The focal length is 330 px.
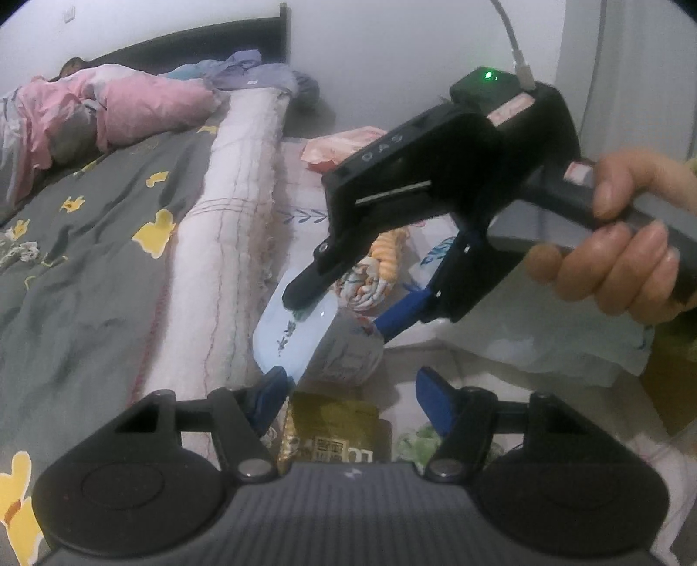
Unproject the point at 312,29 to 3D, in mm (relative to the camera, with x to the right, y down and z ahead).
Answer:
(-219, -1488, 1352)

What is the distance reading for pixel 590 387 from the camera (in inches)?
8.84

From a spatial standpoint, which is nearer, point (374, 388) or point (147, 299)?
point (147, 299)

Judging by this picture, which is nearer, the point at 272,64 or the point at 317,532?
the point at 317,532

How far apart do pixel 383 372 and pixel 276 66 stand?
5.225 ft

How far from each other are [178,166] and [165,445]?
0.420 meters

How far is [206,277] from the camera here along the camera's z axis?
0.210 m

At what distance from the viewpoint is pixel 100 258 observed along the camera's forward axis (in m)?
0.236

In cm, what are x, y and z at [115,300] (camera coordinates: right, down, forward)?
(-16.6, 0.4, 18.4)

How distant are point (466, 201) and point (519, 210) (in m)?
0.028

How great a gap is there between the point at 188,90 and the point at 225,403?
841 millimetres

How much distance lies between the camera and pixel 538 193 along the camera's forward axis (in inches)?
5.20

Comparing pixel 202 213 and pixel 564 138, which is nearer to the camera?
pixel 564 138

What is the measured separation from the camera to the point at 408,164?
128mm

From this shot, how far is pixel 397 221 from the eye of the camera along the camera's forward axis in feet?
0.480

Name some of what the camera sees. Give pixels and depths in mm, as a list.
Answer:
- gold foil packet (331, 431): 166 mm

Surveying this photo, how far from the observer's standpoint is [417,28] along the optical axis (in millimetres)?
1390

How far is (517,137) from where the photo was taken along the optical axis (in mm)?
127
